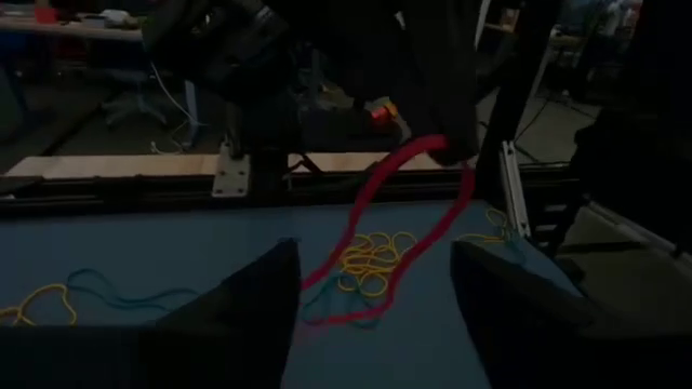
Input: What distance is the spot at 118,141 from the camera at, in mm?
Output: About 2583 mm.
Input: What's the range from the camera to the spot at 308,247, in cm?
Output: About 45 cm.
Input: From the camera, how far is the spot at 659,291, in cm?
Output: About 172 cm.
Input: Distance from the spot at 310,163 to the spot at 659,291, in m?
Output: About 2.03 m.
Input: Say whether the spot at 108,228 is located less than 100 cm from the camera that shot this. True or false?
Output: True.
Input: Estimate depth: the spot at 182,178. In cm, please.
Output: About 54 cm.
